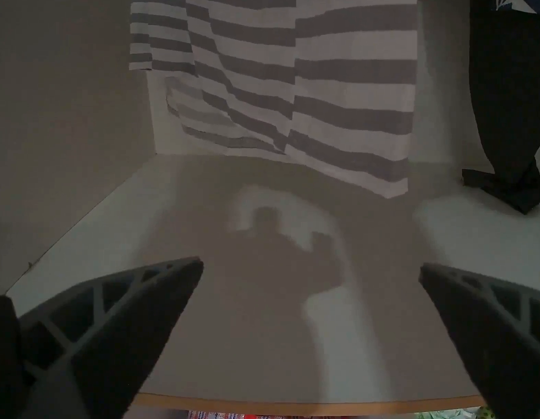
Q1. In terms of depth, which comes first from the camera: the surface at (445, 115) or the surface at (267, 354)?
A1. The surface at (267, 354).

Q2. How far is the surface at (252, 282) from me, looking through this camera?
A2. 364 mm.

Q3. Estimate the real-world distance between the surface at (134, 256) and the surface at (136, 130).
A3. 317 mm.

